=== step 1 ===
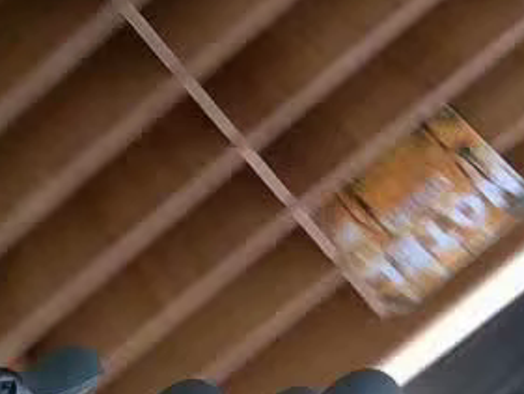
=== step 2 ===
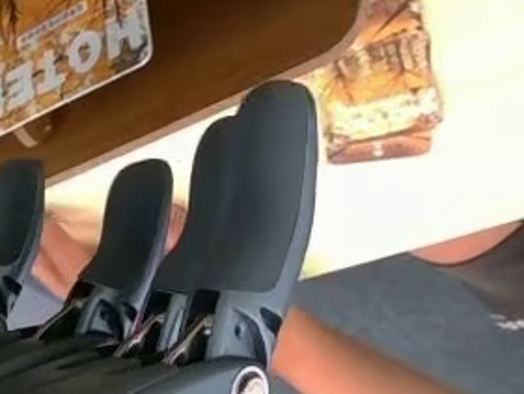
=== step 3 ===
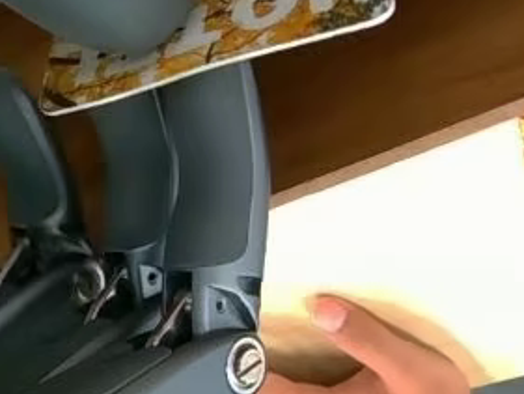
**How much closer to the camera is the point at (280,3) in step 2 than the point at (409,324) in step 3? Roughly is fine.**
235 millimetres

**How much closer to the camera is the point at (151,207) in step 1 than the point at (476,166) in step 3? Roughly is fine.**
102 millimetres

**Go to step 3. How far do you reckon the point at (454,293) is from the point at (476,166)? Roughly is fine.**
95 millimetres

